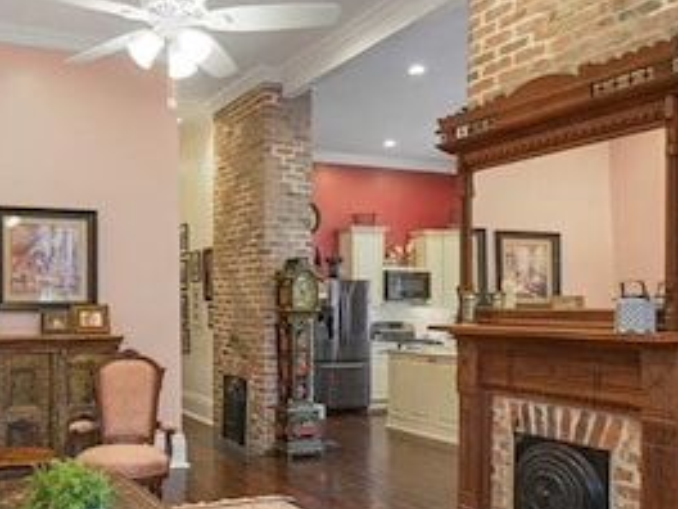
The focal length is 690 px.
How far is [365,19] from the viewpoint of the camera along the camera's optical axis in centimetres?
548

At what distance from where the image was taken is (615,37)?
381cm

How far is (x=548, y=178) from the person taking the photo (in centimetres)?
400

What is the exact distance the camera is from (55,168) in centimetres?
506

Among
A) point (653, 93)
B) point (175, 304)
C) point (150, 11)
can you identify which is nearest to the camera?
point (150, 11)

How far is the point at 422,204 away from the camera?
10.5 m

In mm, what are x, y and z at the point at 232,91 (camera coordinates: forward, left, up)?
(6936, 1109, 1580)

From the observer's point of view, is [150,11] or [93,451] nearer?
[150,11]

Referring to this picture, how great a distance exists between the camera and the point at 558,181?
395cm

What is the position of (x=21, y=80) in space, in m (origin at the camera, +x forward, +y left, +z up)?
(4.98, 2.41, 1.32)

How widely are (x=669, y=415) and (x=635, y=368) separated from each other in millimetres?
254

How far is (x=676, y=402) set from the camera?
3319 millimetres

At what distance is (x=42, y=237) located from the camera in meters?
4.92

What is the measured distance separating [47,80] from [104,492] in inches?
150

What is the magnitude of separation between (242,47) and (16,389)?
11.2 feet

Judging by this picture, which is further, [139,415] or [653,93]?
[139,415]

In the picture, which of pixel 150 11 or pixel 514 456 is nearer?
pixel 150 11

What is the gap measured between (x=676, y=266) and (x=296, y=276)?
3.45m

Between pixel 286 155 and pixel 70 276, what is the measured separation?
2.46 m

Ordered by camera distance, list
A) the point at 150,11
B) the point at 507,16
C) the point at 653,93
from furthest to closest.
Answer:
the point at 507,16
the point at 653,93
the point at 150,11

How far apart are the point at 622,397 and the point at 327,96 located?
4622 mm

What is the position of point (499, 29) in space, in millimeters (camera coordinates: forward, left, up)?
(4377, -821, 1230)

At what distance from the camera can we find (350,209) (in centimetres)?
978
